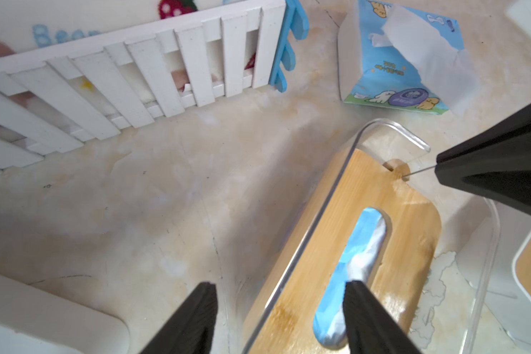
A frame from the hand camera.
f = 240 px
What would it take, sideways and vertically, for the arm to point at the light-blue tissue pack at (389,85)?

117 millimetres right, then 39 millimetres up

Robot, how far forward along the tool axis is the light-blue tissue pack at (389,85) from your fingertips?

Around 197 millimetres

